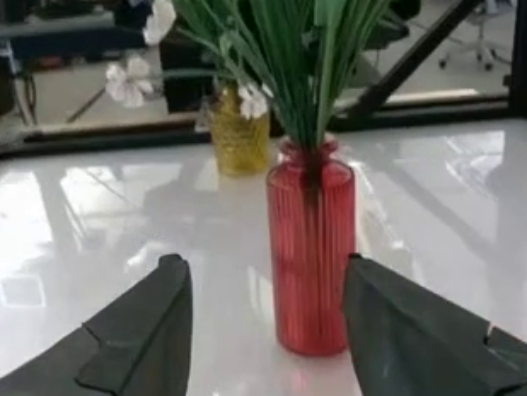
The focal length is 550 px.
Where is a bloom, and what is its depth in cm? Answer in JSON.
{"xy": [130, 86], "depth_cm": 38.3}
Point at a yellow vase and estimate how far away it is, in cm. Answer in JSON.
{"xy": [239, 133], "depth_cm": 61.8}
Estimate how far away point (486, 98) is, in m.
0.77
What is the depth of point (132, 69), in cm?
38.2
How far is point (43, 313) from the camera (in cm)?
41.9
